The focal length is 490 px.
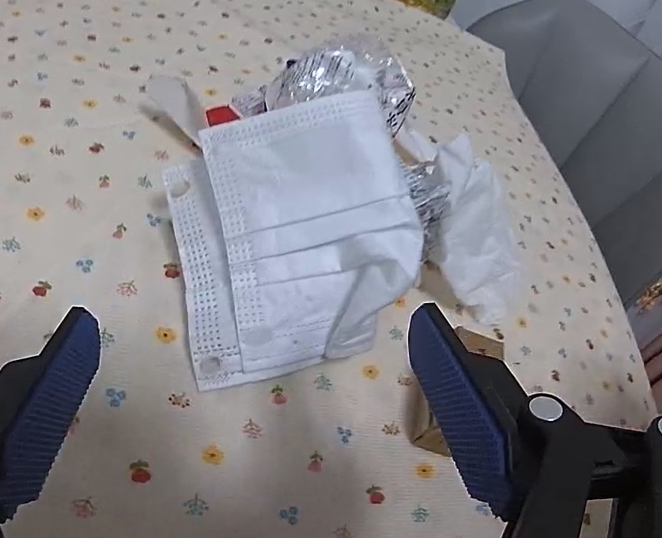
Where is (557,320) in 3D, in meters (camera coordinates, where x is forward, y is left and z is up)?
(0.297, -0.150, -0.038)

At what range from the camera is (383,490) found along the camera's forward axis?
17.9cm

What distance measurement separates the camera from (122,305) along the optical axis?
0.18 meters

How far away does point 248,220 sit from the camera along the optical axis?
17.9 centimetres

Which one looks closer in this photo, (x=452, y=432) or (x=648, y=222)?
(x=452, y=432)

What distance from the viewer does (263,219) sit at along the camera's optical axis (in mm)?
179

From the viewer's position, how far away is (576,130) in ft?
2.21

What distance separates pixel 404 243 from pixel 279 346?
0.06 m

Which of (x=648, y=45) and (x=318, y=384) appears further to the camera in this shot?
(x=648, y=45)

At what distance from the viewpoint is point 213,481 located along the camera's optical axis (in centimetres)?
15.4

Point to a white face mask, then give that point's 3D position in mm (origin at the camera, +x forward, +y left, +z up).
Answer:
(292,233), at (179, 14, 13)

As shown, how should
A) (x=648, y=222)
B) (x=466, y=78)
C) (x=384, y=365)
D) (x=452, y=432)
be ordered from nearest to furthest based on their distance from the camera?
(x=452, y=432) < (x=384, y=365) < (x=466, y=78) < (x=648, y=222)

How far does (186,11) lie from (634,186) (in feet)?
2.08

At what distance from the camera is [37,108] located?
0.22m

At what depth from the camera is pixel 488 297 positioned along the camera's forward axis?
26.9 centimetres

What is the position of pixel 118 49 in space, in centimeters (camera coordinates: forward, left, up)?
(27.7, 14.0, 14.4)

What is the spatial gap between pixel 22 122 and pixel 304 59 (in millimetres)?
165

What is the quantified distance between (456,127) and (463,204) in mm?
191

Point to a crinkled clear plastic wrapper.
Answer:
(343, 72)
